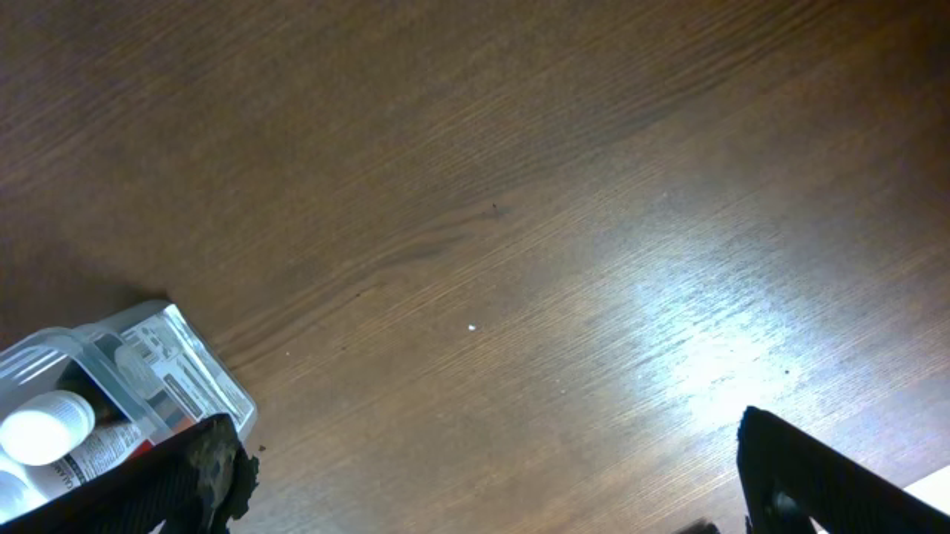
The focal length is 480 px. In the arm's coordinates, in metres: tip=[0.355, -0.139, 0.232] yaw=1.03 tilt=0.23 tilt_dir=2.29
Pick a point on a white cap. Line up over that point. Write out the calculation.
White cap: at (48, 424)
Going straight down, the gripper lands at: (447, 242)
Gap right in the picture ≈ -0.187 m
Gap up in the picture ≈ -0.065 m
Picture right, in the arm's axes = (cos(yaw), sin(yaw)) = (cos(1.03), sin(1.03)) = (0.515, 0.857)
Picture up, in the arm's axes = (-sin(yaw), cos(yaw)) = (-0.857, 0.515)
Move = gap right × picture right + gap up × picture up = -0.187 × (0.515, 0.857) + (-0.065) × (-0.857, 0.515) = (-0.041, -0.194) m
New position = tip + move = (0.355, -0.139) + (-0.041, -0.194) = (0.314, -0.333) m
Length of the move = √((-0.041)² + (-0.194)²) = 0.198 m
Lined up already (within 0.02 m)? 0.198 ≥ 0.02, so no
